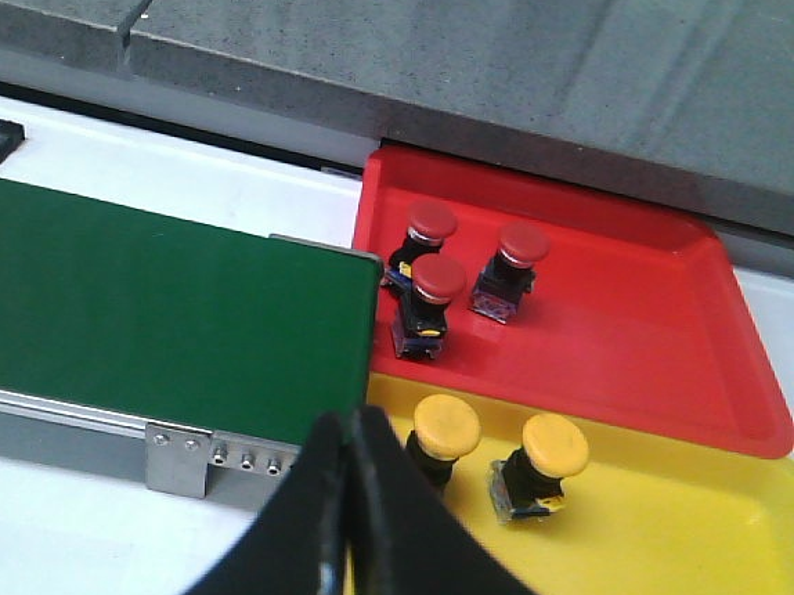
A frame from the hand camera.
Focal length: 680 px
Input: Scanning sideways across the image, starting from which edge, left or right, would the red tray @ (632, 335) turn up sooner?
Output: Right
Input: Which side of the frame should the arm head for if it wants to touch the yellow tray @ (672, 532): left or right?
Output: Right
